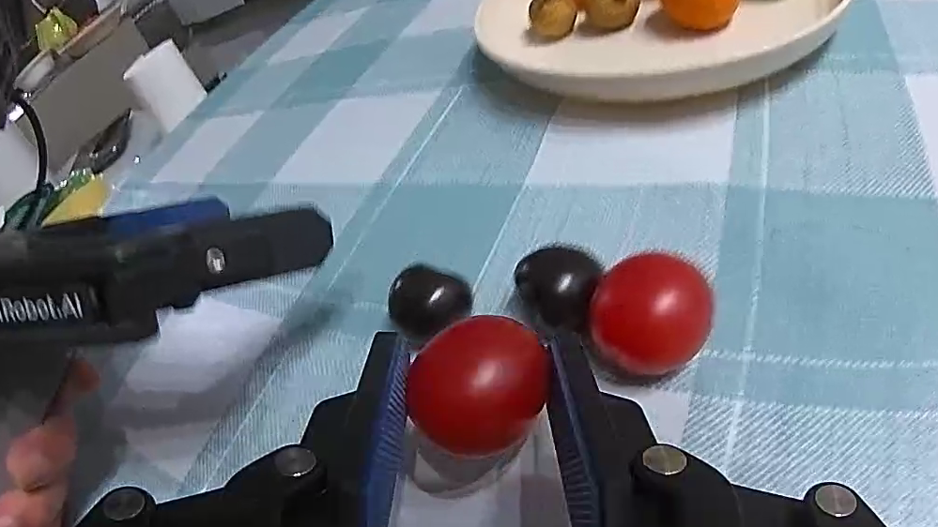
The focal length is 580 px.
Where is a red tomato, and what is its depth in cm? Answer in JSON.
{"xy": [479, 383], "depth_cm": 10.9}
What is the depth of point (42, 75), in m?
1.032
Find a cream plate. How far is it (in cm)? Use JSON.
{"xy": [815, 25], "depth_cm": 18.0}
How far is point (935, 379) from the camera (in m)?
0.107
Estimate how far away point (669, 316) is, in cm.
12.8
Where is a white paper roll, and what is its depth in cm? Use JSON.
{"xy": [162, 82], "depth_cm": 57.7}
